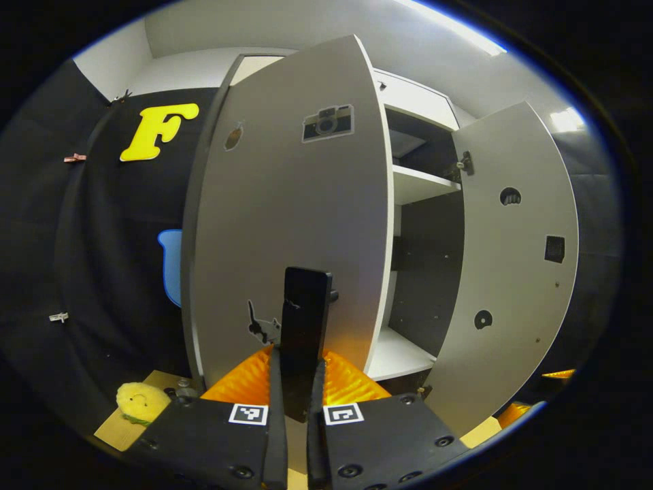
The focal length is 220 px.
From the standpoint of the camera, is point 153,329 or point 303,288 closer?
point 303,288

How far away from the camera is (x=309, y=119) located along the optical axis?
0.137 m

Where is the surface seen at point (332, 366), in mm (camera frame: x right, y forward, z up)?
(6, 105, -77)

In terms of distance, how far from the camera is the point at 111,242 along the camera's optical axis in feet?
1.173

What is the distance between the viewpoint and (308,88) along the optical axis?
13.7cm

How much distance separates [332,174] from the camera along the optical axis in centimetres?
13.3

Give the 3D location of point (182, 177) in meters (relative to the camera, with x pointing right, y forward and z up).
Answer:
(-0.334, 0.412, 0.186)

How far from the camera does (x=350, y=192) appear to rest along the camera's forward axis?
128 mm

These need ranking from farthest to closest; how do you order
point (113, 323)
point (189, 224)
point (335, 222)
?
point (113, 323) → point (189, 224) → point (335, 222)

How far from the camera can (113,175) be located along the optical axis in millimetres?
353

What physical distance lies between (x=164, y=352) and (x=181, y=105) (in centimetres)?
79.6

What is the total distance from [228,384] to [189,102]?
722 millimetres

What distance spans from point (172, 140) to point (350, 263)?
0.582m

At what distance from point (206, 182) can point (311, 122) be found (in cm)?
11.0

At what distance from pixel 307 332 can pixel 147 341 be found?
584 millimetres

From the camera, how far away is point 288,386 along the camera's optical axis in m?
0.108

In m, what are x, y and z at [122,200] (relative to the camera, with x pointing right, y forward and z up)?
(-0.514, 0.364, 0.138)

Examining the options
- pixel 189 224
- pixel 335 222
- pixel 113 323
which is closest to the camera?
pixel 335 222

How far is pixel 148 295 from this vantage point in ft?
1.279

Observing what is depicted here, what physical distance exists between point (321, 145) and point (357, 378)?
0.160m

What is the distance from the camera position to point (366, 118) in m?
0.124

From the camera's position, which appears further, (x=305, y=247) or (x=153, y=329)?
(x=153, y=329)

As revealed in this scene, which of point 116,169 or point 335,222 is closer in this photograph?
point 335,222
